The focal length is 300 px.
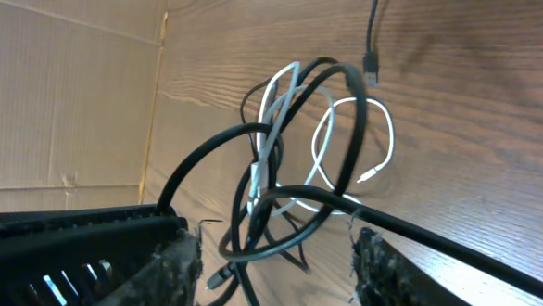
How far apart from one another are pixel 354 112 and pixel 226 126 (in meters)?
0.26

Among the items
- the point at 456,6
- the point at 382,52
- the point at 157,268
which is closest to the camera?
the point at 157,268

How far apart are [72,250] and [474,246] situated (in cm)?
28.7

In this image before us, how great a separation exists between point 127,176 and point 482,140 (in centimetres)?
79.3

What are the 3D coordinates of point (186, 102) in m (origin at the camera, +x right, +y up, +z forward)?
(-0.187, 0.111, 0.661)

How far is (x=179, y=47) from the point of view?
2.312 feet

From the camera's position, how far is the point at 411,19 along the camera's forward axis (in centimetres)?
30.0

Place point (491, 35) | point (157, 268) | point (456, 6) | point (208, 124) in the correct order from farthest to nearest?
point (208, 124)
point (456, 6)
point (491, 35)
point (157, 268)

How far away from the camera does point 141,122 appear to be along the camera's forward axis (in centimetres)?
79.2

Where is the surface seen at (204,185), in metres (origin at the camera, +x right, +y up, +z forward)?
(-0.131, -0.064, 0.585)

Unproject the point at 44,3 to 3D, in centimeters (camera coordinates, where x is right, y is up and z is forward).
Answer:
(-47.1, 31.1, 61.4)

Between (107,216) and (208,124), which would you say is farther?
(208,124)

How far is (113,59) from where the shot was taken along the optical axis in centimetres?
71.7

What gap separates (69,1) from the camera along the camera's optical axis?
25.14 inches

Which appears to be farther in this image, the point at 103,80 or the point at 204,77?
the point at 103,80

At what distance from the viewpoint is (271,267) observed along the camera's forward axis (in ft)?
1.42

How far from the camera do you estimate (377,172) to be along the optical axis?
32.0cm

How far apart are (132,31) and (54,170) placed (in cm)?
37.9

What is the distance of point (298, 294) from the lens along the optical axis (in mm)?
393

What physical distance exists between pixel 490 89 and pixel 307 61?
21.5cm

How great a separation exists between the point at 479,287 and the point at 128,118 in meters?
0.78

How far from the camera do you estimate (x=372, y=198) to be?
32.2 centimetres

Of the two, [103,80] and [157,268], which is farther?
[103,80]
